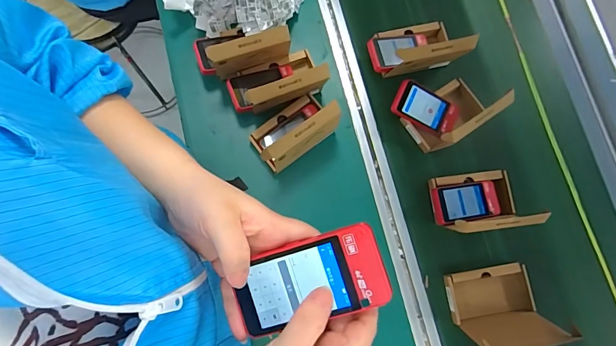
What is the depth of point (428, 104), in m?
0.68
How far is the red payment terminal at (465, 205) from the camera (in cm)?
68.2
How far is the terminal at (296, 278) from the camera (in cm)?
30.2
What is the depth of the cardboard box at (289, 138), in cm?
64.3
